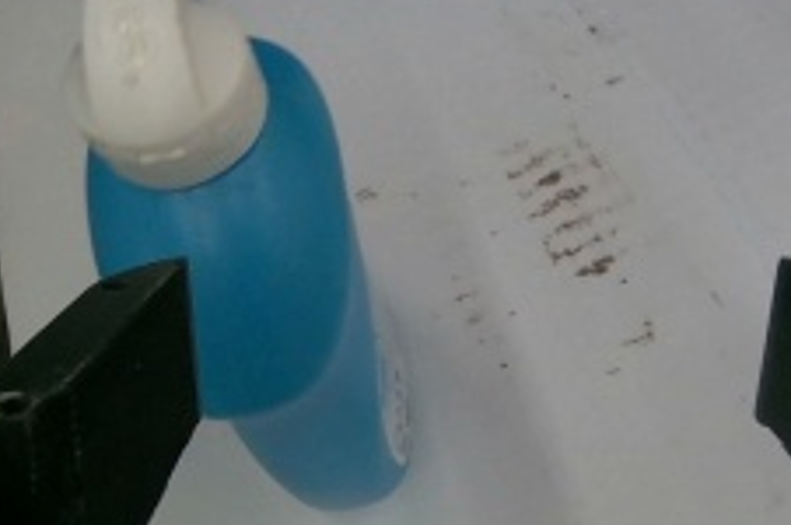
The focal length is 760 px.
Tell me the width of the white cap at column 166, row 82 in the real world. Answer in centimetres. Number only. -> 3.3
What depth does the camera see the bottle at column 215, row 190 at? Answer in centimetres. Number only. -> 13.2
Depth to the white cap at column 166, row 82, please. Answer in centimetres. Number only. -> 12.0
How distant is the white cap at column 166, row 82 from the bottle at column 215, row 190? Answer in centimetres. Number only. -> 2.0
